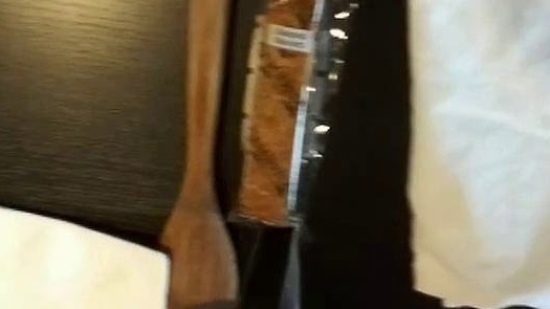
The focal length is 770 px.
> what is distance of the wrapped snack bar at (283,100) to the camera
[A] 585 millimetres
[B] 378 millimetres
[B] 378 millimetres
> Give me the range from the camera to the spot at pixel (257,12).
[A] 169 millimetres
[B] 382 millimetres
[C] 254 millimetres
[B] 382 millimetres
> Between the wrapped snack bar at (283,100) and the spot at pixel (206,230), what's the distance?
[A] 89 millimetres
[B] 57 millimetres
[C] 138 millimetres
[A] 89 millimetres
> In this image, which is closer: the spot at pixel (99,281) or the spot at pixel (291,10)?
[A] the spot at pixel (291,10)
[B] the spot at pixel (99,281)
[A] the spot at pixel (291,10)
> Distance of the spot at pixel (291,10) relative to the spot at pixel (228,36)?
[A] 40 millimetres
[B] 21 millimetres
[A] 40 millimetres
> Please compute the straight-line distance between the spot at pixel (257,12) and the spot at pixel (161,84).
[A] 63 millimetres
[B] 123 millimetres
[A] 63 millimetres
